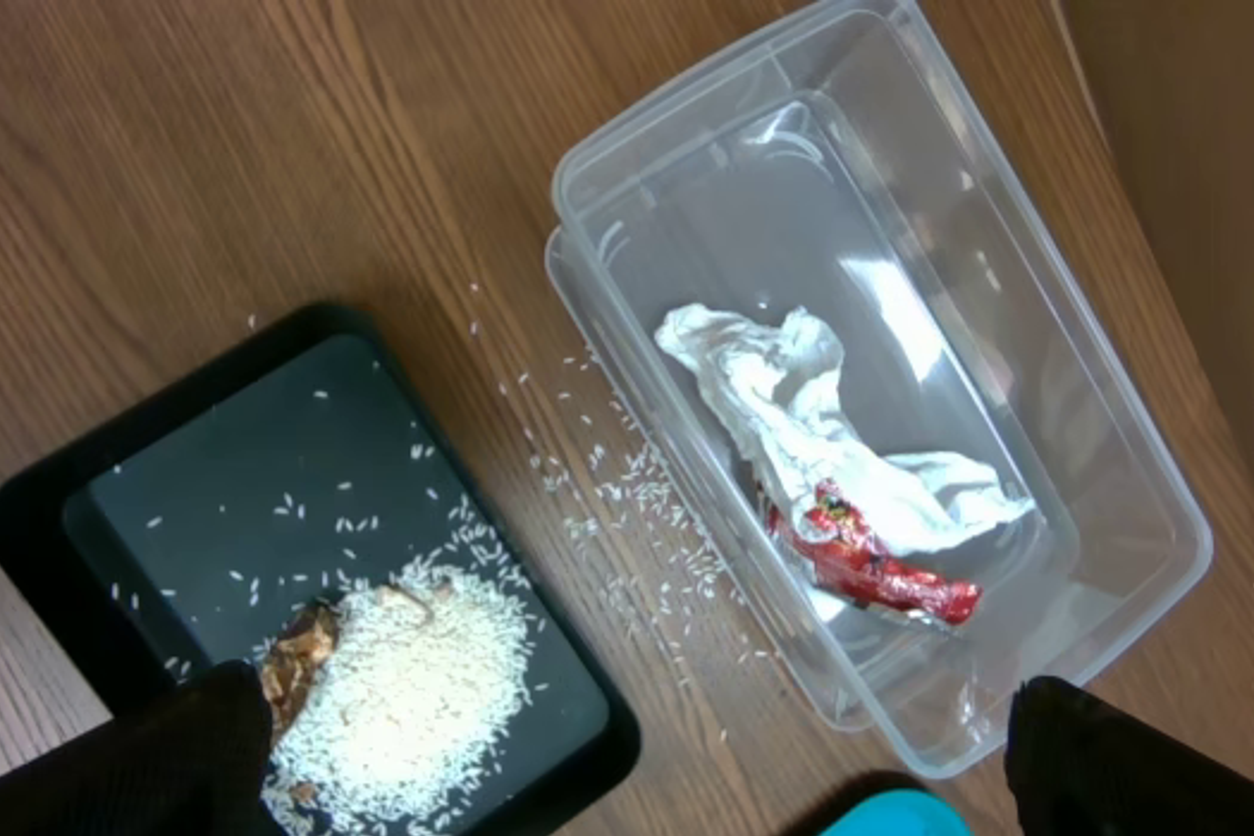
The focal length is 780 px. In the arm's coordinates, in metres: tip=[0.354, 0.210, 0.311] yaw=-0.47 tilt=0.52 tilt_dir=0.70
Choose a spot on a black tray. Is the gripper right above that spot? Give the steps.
Black tray: pixel (292, 419)
Spot straight below the gripper: (510, 507)
Gap right in the picture ≈ -0.106 m
Gap up in the picture ≈ 0.044 m
Picture right, in the arm's axes = (cos(yaw), sin(yaw)) = (cos(-0.47), sin(-0.47)) = (0.892, -0.453)
Picture up, in the arm's axes = (-sin(yaw), cos(yaw)) = (0.453, 0.892)
Move = gap right × picture right + gap up × picture up = -0.106 × (0.892, -0.453) + 0.044 × (0.453, 0.892) = (-0.075, 0.087) m
Target = tip + move = (0.354, 0.210) + (-0.075, 0.087) = (0.279, 0.297) m
Distance to move = √((-0.075)² + 0.087²) = 0.115 m
Lined up (within 0.02 m)? 0.115 ≥ 0.02, so no
